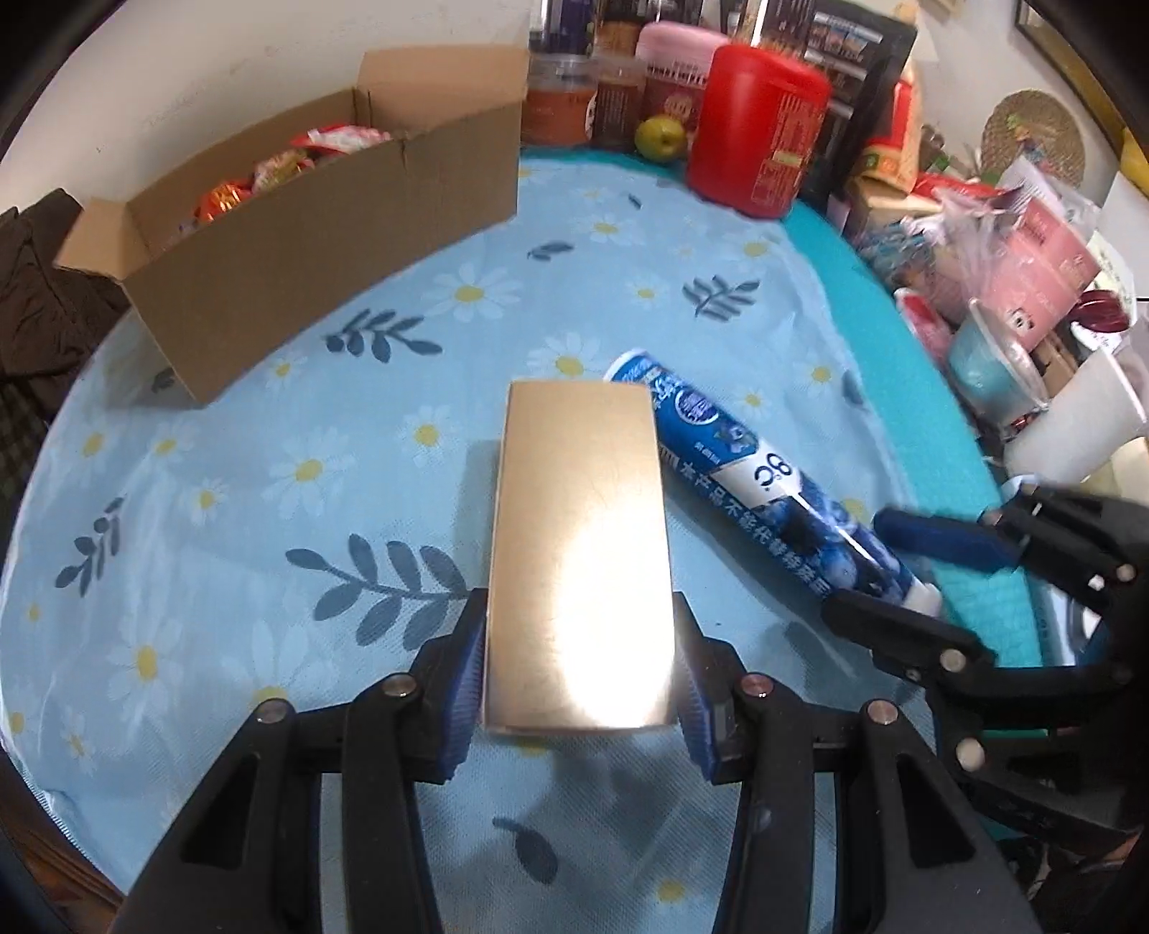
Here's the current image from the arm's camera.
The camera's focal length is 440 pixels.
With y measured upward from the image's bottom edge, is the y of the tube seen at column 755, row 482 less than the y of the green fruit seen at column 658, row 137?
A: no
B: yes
B
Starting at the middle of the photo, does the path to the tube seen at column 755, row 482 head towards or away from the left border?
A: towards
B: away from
B
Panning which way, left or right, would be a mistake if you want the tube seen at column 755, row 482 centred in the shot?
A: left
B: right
A
